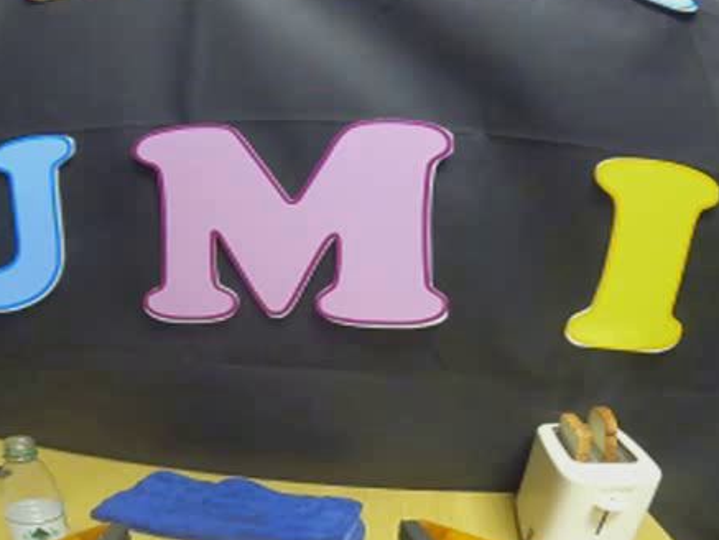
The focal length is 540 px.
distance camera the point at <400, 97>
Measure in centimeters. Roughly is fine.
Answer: The depth is 64 centimeters.
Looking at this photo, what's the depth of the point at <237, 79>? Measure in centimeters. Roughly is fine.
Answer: 63 centimeters from the camera.
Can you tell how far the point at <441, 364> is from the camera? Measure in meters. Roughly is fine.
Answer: Close to 0.66 meters.
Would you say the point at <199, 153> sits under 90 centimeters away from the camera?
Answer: Yes.
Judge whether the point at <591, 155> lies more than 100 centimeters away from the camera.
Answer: No.
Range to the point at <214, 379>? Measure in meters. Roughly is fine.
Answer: 0.66 meters or so.
